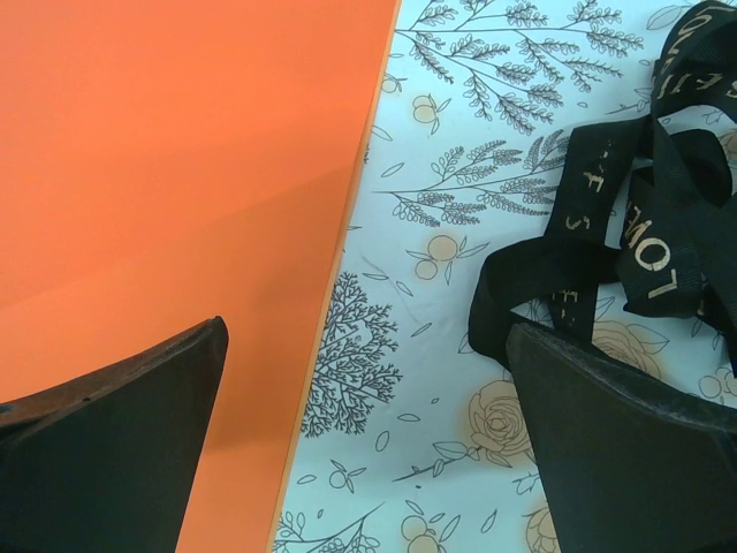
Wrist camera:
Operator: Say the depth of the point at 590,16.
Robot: 20.7 cm.
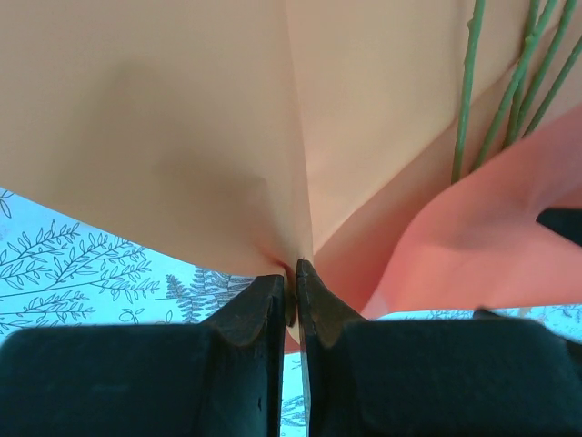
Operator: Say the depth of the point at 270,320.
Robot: 8.3 cm.
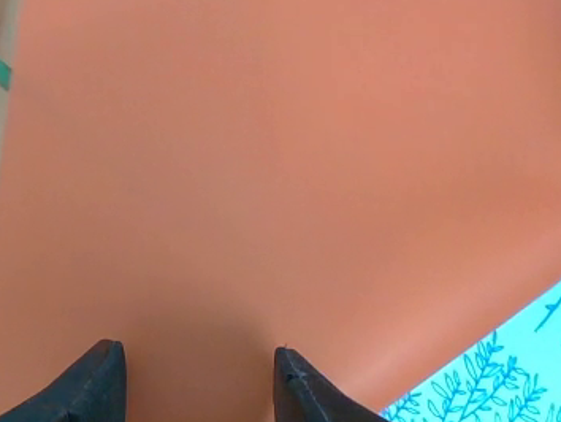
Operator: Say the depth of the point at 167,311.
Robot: 16.2 cm.
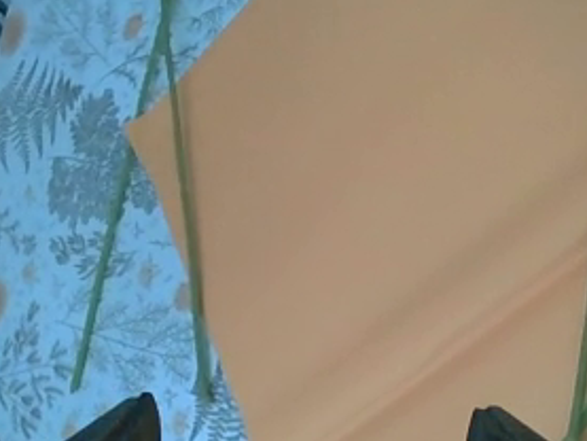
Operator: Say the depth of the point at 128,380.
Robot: 55.9 cm.
